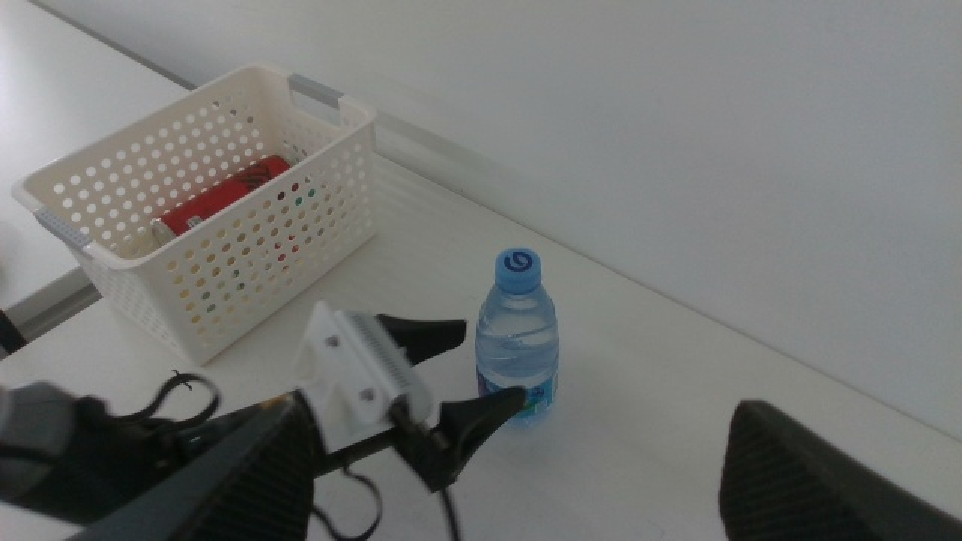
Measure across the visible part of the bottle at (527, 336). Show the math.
Real span ≈ 5.9 cm
Endpoints: (475, 336), (558, 336)
Span in the image = 558 − 475 = 83 px
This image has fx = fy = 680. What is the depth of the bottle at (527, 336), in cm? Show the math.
Depth = focal length × real span / span in the image = 680 × 5.9 / 83 = 48.3 cm
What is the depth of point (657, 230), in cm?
61.6
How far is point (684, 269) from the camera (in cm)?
62.4
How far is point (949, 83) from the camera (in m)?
0.390
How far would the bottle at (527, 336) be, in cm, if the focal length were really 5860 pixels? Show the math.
Depth = focal length × real span / span in the image = 5860 × 5.9 / 83 = 416.6 cm
